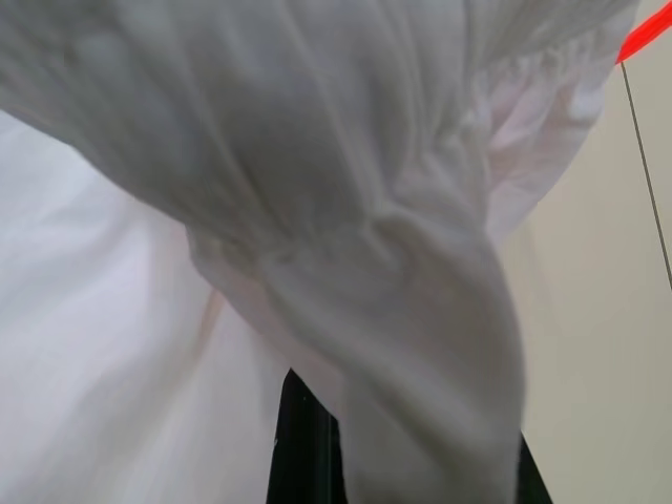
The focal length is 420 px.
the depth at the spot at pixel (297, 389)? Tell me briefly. Close to 2.7 inches.
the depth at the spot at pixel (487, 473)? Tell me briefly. Close to 2.5 inches.
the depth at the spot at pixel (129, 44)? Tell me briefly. Close to 3.8 inches.
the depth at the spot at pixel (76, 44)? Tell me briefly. Close to 3.6 inches.
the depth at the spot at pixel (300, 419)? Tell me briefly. Close to 2.5 inches.
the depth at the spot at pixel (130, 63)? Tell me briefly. Close to 3.8 inches.
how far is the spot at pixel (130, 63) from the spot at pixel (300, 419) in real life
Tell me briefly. approx 3.5 inches
